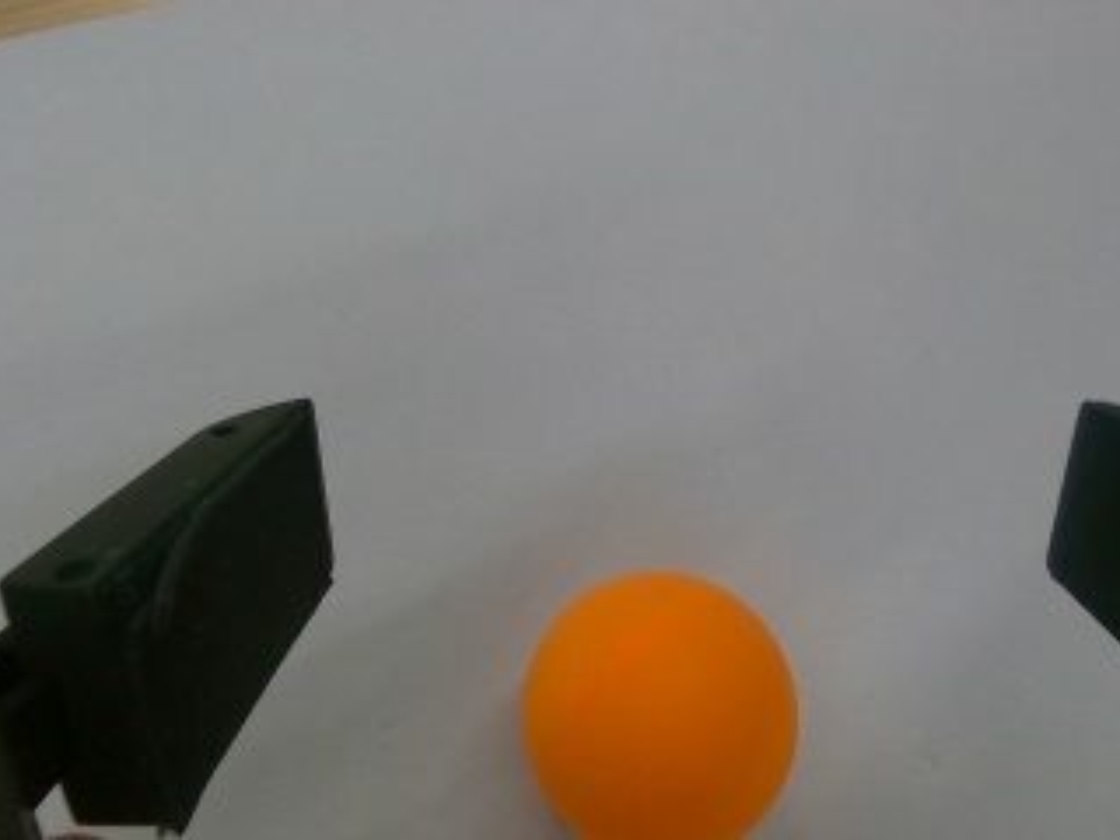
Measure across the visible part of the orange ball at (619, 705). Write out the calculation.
Actual size ≈ 4.0 cm
Edges: (523, 705), (799, 705)
Apparent size = 799 - 523 = 276 px
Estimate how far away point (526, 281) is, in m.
0.175
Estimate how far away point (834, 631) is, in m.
0.144
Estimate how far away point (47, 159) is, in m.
0.177
